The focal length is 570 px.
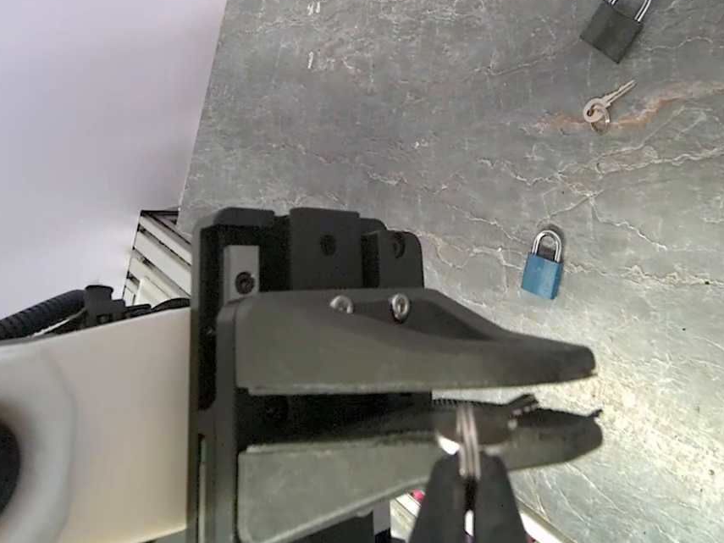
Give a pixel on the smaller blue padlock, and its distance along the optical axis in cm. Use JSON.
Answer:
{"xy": [543, 267], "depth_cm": 38.1}

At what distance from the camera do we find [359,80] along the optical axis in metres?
0.507

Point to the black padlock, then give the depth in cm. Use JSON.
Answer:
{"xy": [613, 24], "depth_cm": 33.0}

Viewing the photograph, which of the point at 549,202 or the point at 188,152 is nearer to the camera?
the point at 549,202

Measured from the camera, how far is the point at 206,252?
0.174m

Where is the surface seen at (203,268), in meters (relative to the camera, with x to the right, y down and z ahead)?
(-0.042, -0.003, 0.174)

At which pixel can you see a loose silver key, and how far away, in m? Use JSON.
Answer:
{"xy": [598, 104], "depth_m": 0.349}

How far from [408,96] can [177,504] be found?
367 mm

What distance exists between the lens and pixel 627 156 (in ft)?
1.120

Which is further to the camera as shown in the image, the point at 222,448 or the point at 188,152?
the point at 188,152

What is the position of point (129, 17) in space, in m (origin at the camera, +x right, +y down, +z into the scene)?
(-0.246, -0.261, 0.635)

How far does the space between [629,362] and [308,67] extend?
0.386 meters

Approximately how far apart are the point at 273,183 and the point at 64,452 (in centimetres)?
49.1

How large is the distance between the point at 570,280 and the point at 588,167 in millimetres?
74

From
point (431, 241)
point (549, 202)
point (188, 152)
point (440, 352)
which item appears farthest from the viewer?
point (188, 152)

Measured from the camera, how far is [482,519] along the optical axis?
0.081m

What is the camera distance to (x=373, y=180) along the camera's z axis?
50.1 centimetres

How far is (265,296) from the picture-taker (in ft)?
0.499

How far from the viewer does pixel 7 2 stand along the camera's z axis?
571 millimetres

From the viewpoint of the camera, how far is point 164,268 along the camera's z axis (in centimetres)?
74.7
